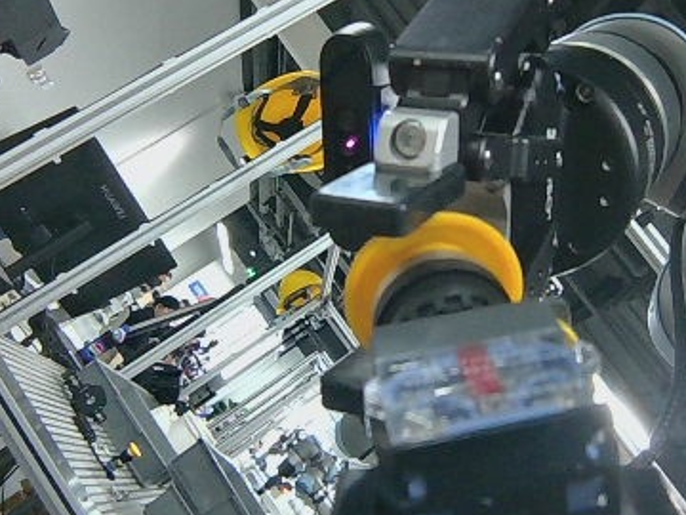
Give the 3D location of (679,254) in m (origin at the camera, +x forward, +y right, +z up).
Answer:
(0.451, 0.177, 0.001)

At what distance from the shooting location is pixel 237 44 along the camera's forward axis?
125.7 centimetres

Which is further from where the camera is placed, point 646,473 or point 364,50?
point 364,50

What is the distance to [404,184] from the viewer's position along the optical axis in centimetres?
18.9

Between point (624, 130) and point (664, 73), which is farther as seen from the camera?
point (664, 73)

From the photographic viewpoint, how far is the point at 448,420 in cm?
16.8

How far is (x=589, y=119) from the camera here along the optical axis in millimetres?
275

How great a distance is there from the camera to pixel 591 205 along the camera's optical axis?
282mm

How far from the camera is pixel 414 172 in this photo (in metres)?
0.196

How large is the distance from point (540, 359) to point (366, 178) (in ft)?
0.179

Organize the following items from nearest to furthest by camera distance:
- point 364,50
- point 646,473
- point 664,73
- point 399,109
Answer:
point 646,473 → point 399,109 → point 364,50 → point 664,73

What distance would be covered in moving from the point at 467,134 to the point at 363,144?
13.1 cm

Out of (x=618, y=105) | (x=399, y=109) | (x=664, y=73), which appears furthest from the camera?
(x=664, y=73)

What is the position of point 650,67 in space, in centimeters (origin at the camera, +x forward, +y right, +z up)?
(35.8, 13.0, 8.0)

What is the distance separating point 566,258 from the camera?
0.960ft

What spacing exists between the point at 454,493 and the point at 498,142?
8.8cm

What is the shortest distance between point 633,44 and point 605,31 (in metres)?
0.017

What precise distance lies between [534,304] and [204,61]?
112.9 cm

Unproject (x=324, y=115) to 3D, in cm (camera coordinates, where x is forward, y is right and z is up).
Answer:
(34.3, -0.7, 5.5)

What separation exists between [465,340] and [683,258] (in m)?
0.309

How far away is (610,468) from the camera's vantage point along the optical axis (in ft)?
0.547

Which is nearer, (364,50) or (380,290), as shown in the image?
(380,290)

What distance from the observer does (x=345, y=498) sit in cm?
17.1
